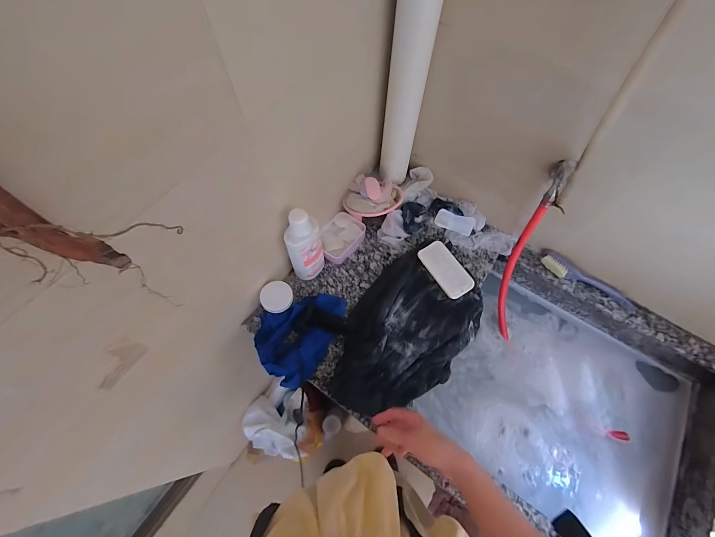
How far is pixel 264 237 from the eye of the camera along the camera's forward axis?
24.06 inches

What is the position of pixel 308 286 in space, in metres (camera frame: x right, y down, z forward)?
(-0.118, 0.044, 0.735)

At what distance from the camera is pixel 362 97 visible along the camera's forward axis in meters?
0.59

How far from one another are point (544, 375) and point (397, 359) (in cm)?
43.4

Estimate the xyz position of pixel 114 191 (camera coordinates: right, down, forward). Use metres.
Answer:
(-0.268, -0.085, 0.334)

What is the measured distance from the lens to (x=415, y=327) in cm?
67.1

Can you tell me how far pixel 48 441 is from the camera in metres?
0.40

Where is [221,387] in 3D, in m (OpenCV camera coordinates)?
(-0.368, 0.324, 0.820)

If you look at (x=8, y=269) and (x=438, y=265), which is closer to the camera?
(x=8, y=269)

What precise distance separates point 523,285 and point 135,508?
1.42 meters

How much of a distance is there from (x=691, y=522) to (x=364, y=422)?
689 millimetres

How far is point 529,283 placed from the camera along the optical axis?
863 mm

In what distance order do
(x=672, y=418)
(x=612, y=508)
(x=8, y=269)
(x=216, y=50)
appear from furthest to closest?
(x=672, y=418)
(x=612, y=508)
(x=216, y=50)
(x=8, y=269)

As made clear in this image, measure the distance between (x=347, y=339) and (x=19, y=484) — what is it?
20.24 inches

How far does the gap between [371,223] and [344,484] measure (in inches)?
22.84

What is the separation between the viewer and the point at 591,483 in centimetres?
66.8

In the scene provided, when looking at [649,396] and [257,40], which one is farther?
[649,396]

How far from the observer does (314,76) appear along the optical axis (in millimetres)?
479

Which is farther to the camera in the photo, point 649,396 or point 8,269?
point 649,396

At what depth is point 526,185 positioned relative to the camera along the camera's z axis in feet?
2.44

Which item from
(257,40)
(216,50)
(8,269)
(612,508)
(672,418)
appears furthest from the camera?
(672,418)

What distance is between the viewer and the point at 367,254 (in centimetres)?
78.0

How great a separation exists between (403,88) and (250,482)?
1.35m
